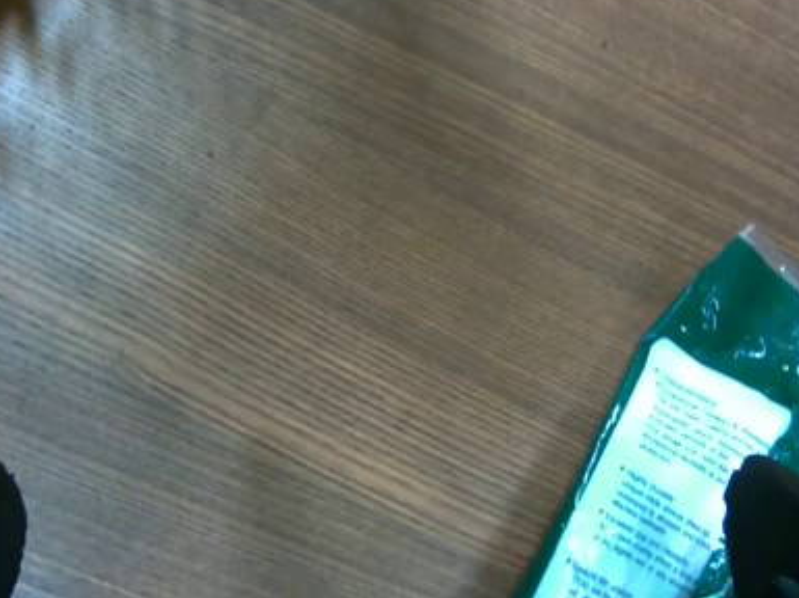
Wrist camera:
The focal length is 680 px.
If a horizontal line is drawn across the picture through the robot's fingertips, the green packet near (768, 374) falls above it.
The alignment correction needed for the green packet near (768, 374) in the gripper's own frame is 13 centimetres right and 6 centimetres down.
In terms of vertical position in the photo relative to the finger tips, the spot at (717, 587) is further down.
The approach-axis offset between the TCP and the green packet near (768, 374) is 12 centimetres.
